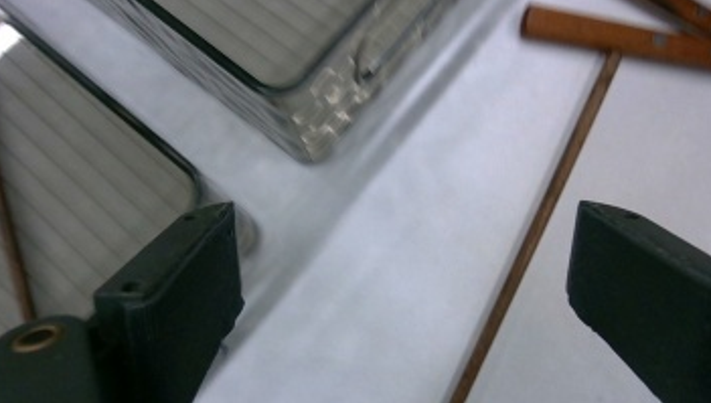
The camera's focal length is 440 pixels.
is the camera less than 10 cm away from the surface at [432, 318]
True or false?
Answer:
False.
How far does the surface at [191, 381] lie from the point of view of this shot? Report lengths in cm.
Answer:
7.5 cm.
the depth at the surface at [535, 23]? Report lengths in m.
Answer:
0.204 m.
